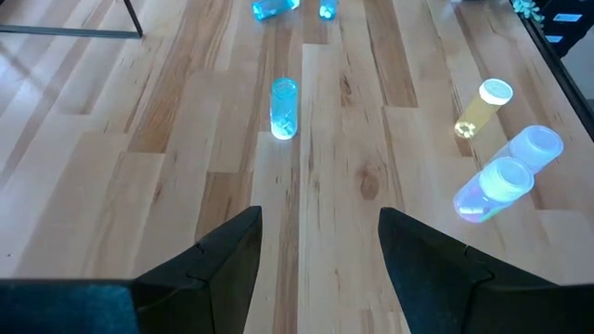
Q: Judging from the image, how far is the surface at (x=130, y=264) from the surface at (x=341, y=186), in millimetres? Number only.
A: 187
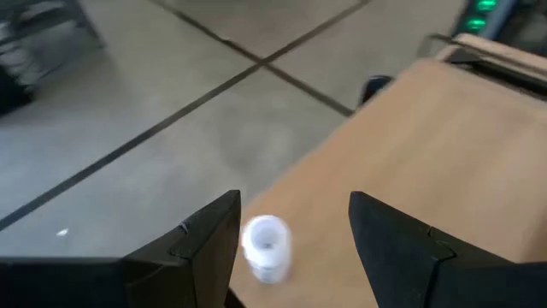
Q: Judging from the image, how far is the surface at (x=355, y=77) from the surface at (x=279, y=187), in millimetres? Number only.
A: 1824
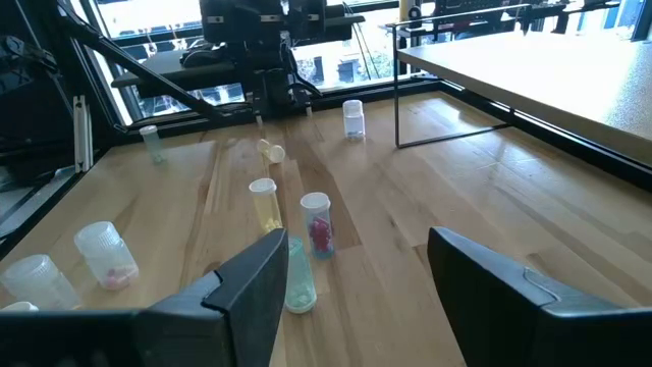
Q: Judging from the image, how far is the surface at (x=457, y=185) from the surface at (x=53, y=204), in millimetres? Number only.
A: 589
